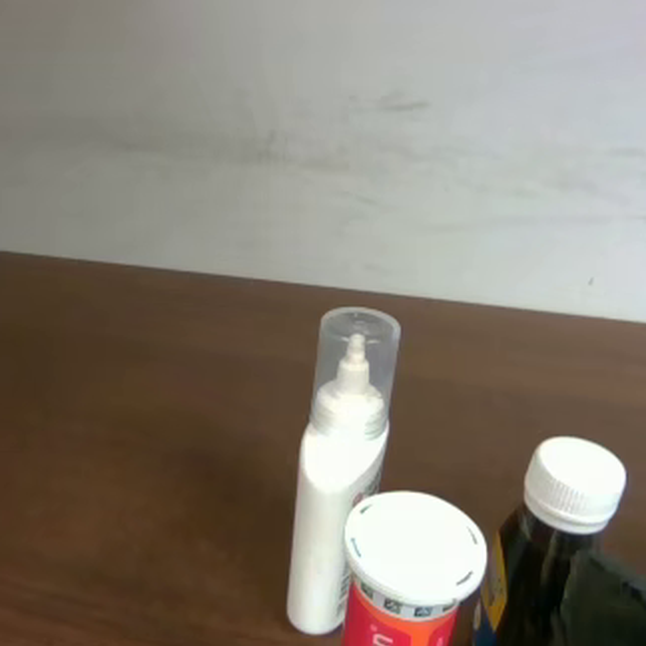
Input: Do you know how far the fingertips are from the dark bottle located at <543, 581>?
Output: 17.6cm.
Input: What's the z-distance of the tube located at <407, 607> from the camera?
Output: 16.9cm.
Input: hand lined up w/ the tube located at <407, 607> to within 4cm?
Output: No.
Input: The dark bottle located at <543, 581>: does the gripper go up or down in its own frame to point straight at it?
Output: Down.
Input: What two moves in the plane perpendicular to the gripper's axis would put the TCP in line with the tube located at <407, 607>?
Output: Right: 4.1cm, down: 6.1cm.
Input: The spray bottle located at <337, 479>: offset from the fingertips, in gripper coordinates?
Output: Right: 3.1cm, down: 7.3cm, forward: 12.5cm.
